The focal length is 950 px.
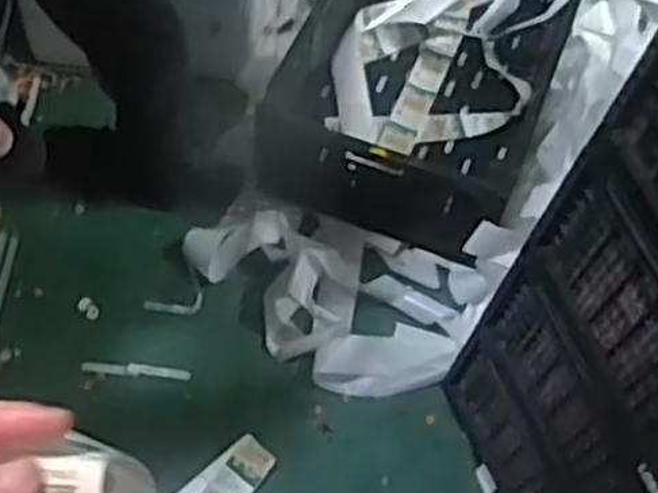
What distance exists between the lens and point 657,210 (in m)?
0.839

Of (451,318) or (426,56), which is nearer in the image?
(451,318)

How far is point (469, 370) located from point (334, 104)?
1.789 feet

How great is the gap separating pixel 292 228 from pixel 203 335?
0.220 m

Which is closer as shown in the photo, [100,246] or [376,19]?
[100,246]

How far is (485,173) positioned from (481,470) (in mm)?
494

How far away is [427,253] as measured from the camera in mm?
1529

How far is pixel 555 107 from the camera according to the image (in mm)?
1609

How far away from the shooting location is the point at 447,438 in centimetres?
143.6

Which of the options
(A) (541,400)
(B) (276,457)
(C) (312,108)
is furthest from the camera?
(C) (312,108)

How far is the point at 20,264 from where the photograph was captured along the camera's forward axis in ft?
4.770

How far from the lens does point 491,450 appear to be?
1.361 meters

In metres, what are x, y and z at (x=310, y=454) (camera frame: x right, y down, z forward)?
(-0.028, 0.305, 1.398)

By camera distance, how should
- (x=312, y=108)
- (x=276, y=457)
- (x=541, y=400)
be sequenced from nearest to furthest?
(x=541, y=400) → (x=276, y=457) → (x=312, y=108)

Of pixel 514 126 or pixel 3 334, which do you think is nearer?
pixel 3 334

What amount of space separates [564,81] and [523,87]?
6.8cm

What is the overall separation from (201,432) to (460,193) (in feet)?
1.749

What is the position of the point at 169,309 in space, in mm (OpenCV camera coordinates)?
(-248, 98, 1467)

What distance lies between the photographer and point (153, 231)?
1500 millimetres

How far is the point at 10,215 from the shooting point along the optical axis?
1.460 meters

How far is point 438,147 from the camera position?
63.47 inches

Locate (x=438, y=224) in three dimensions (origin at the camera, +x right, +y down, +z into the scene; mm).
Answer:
(172, -34, 1507)

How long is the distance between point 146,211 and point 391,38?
0.554m
